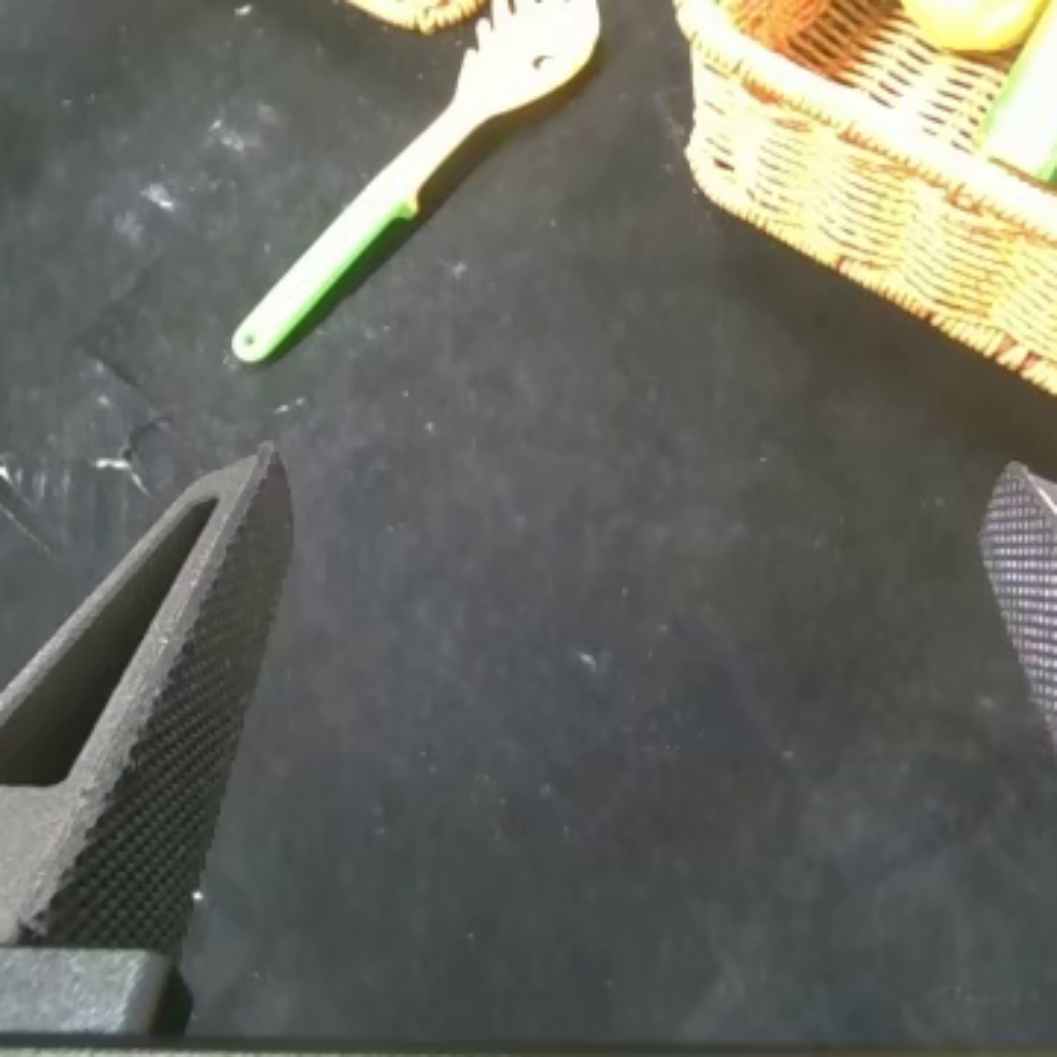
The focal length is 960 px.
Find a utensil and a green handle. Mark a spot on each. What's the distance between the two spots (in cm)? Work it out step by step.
Utensil: pixel (524, 63), depth ≈ 33.8 cm
Green handle: pixel (380, 206), depth ≈ 32.5 cm
Difference in the image plane ≈ 7.4 cm
Depth difference = 33.8 − 32.5 = 1.3 cm
Distance = √(difference in the image plane² + depth difference²) = √(7.4² + 1.3²) = 7.5 cm
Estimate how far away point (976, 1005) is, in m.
0.231
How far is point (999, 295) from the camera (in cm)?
25.7
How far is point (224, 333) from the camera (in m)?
0.333
